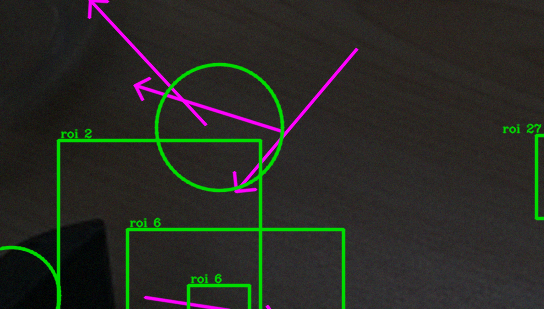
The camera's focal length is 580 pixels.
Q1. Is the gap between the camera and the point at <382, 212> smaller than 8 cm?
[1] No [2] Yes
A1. 1

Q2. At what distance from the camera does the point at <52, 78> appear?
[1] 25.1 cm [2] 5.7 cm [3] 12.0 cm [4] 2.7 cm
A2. 3

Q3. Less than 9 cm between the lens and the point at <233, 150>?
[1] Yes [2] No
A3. 2

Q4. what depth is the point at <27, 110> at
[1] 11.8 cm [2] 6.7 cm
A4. 1

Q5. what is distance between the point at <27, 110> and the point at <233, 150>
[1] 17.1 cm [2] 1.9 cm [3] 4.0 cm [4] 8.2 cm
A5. 3

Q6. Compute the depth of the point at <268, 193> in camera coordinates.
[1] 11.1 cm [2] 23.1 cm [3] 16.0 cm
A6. 1

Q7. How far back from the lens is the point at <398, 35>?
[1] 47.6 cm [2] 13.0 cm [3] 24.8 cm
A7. 2

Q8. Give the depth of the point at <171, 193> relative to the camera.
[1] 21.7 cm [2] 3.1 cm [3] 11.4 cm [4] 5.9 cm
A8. 3

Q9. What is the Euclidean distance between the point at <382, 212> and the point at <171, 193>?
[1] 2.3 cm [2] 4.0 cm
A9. 2

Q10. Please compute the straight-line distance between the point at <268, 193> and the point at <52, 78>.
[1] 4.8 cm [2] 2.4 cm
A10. 1

